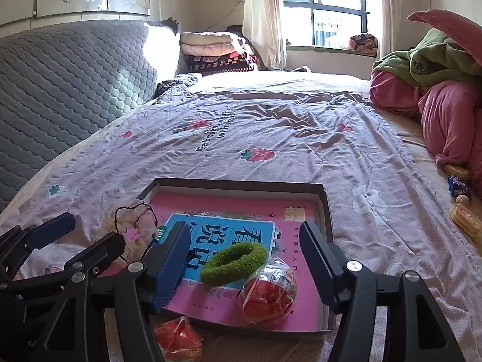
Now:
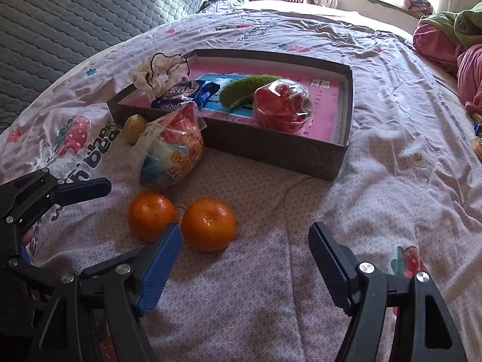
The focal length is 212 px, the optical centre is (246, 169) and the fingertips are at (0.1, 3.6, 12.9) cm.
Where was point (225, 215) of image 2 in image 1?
out of view
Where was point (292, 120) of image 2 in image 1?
[280, 316]
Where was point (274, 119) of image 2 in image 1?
[263, 322]
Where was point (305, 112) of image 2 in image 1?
[291, 300]
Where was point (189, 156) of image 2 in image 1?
[194, 361]
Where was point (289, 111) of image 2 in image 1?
[277, 312]
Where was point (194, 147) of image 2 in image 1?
[197, 354]
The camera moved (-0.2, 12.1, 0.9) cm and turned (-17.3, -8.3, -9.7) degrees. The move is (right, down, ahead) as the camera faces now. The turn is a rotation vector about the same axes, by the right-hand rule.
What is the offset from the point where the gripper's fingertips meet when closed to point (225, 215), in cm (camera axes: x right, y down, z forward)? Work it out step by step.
In image 1: out of view, so can't triangulate
Depth ≈ 13.9 cm
Right of the camera = (x − centre x) × depth ÷ focal length = (225 − 246) × 13.9 ÷ 212 = -1.4 cm
Down from the camera = (y − centre y) × depth ÷ focal length = (215 − 169) × 13.9 ÷ 212 = 3.0 cm
From the fingertips = (right, down, depth) − fingertips = (-1.4, 3.0, 13.9) − (0.1, 3.6, 12.9) = (-1.5, -0.6, 1.0) cm
Is that point where the fingertips would close? maybe
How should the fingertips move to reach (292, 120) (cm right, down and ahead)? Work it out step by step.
In image 1: (280, 316)
Lens distortion: too large to triangulate
Depth ≈ 16.7 cm
Right of the camera ≈ 3.7 cm
Down from the camera ≈ -4.0 cm
From the fingertips = (right, down, depth) − fingertips = (3.7, -4.0, 16.7) − (0.1, 3.6, 12.9) = (3.6, -7.6, 3.8) cm
Is that point where the fingertips would close? no
